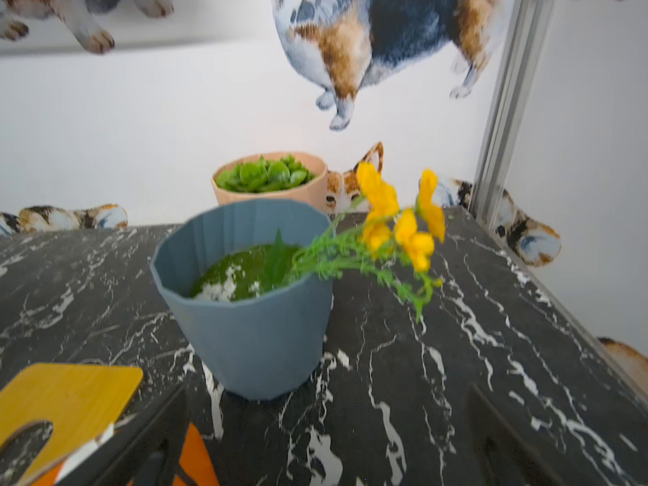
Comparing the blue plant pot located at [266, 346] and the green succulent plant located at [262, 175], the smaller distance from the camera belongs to the blue plant pot.
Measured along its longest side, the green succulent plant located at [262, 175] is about 10.2 cm.
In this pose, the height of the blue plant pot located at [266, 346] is 11.7 cm.
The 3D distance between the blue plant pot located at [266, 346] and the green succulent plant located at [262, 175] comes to 16.7 cm.
